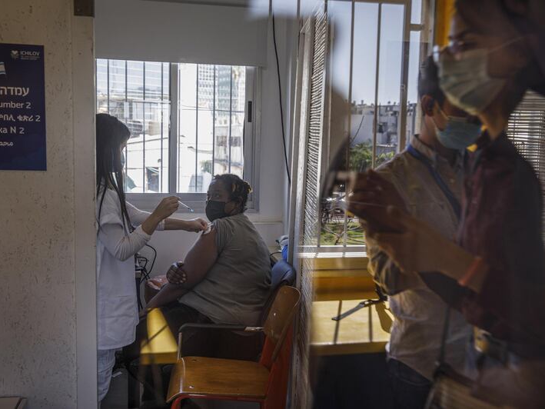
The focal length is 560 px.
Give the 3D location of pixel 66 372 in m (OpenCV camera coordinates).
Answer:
(-0.74, 0.61, 2.00)

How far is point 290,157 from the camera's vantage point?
248 centimetres

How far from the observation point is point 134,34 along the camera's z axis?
3.35 m

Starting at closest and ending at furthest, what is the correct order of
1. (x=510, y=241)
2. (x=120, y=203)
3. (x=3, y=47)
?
(x=510, y=241)
(x=3, y=47)
(x=120, y=203)

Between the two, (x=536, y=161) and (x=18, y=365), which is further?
(x=18, y=365)

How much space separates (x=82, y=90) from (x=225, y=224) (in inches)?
35.6

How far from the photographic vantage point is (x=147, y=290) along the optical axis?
2935mm

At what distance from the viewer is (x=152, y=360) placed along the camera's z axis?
2449mm

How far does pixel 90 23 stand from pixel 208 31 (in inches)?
66.4

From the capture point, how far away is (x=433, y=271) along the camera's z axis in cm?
82

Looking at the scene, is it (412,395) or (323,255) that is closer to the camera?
(412,395)

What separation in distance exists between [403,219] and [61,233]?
1.43 m

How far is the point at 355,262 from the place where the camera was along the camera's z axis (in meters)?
0.97

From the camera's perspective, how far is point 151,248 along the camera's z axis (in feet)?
11.2

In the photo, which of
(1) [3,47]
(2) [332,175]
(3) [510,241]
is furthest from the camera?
(1) [3,47]

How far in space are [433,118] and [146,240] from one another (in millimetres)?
1506

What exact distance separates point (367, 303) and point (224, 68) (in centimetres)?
291

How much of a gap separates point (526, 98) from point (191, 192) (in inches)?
114

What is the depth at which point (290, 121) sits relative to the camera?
2966 mm

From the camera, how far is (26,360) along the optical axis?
197 cm

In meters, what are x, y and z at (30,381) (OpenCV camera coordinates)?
(-0.87, 0.64, 1.99)

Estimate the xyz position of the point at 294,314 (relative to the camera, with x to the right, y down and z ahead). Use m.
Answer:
(0.07, 0.36, 1.83)
